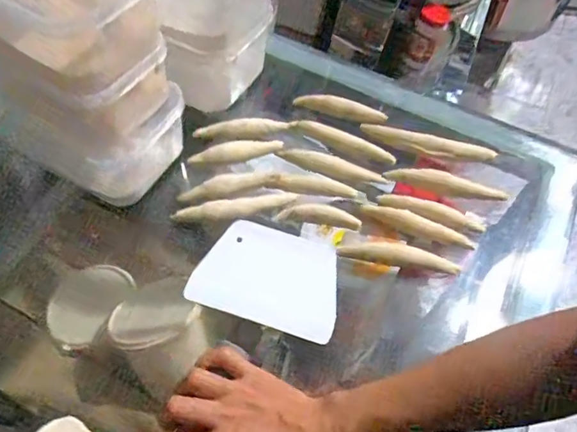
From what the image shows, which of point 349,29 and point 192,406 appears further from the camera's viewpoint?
point 349,29

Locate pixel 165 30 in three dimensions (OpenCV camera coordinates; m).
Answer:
(-0.133, -0.202, 0.558)

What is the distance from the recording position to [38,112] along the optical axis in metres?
0.46

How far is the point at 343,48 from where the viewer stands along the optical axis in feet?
3.39

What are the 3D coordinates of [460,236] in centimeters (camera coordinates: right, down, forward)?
(19.6, 2.4, 58.5)

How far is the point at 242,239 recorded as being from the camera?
55.4 centimetres

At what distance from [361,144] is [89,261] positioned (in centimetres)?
67.5

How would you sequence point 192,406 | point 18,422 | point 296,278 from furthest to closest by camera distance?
point 18,422
point 296,278
point 192,406

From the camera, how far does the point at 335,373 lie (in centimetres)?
107.3

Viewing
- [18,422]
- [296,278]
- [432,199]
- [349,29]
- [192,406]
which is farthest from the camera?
[349,29]

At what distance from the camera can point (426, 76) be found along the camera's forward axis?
103.7 cm

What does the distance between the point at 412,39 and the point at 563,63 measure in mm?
1325

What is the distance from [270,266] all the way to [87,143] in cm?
21.8

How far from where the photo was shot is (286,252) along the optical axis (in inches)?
21.74

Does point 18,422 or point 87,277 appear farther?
point 87,277

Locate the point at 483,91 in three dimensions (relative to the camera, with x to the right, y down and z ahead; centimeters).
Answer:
(66.5, -42.3, 174.3)

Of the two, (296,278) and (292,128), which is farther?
(292,128)

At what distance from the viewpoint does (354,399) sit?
0.41 meters

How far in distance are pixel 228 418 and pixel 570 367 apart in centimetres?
26.0

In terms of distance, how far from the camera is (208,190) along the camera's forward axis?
572 mm

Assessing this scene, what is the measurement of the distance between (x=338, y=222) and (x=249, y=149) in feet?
0.46

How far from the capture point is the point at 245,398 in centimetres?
42.4

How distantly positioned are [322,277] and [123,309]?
1.704 feet
